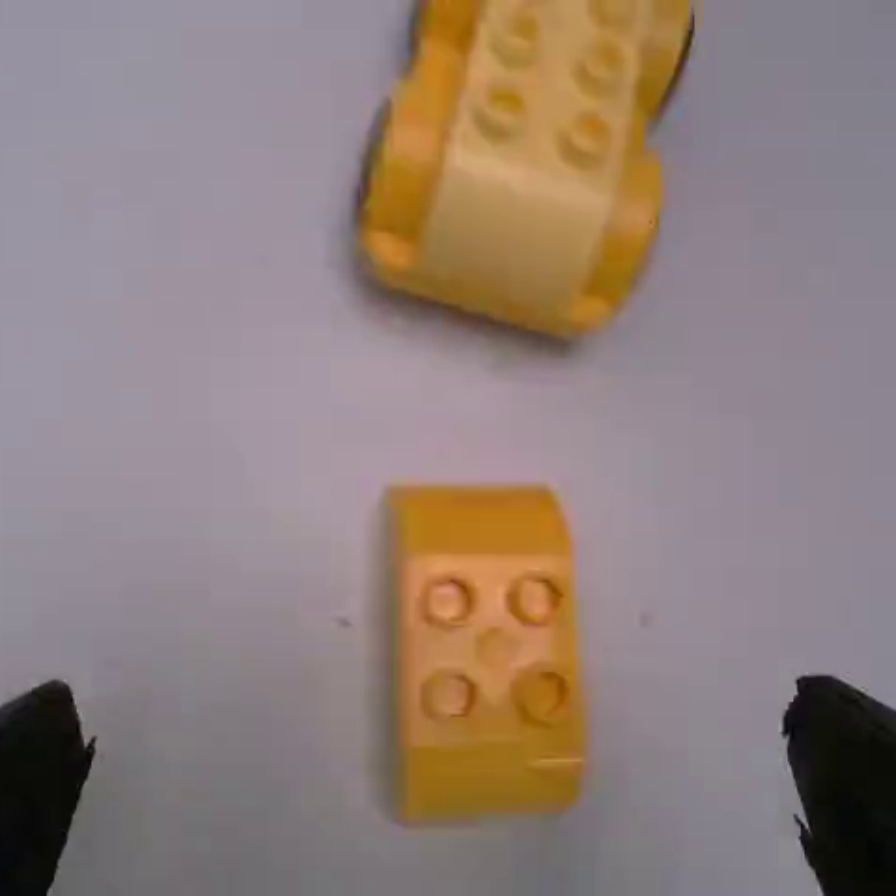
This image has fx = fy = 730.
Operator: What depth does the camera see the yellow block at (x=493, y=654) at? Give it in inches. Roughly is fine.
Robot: ~5 inches
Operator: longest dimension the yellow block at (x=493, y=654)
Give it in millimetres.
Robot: ~59 millimetres
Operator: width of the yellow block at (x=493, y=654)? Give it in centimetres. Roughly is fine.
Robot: ~3 centimetres
